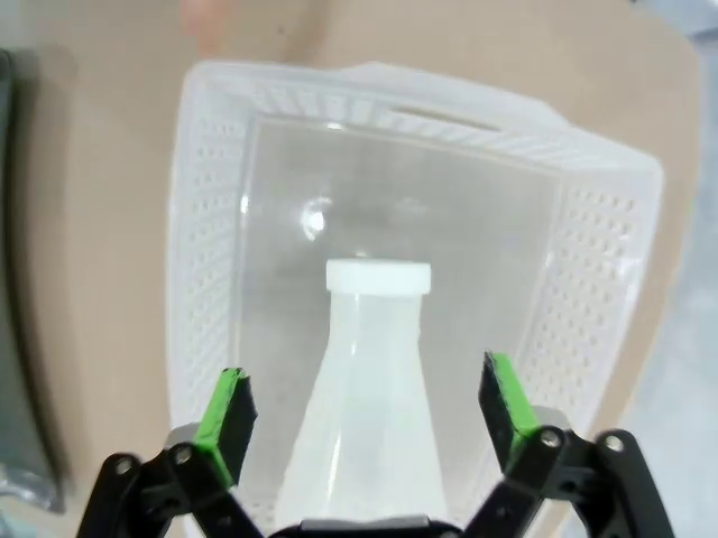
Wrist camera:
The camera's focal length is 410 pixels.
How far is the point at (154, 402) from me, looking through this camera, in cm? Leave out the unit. 24.9
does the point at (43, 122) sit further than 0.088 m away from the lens yes
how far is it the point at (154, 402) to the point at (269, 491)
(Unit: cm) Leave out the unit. 10.8
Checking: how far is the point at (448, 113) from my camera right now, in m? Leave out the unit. 0.146
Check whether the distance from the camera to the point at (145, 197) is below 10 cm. no
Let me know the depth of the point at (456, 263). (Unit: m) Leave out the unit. 0.230
